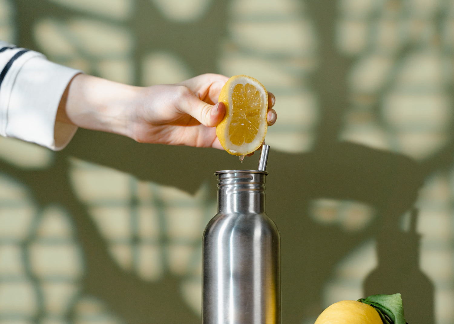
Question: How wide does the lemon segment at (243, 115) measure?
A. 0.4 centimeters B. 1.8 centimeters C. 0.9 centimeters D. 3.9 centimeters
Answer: D.

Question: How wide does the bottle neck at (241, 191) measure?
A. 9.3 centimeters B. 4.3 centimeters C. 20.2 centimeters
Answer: B.

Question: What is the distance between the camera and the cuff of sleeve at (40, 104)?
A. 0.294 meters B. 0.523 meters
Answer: B.

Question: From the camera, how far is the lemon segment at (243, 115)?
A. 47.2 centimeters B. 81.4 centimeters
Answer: A.

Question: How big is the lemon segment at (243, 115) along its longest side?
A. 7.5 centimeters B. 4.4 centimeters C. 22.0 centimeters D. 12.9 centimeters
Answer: A.

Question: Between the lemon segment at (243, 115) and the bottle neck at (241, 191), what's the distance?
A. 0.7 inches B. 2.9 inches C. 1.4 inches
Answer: B.

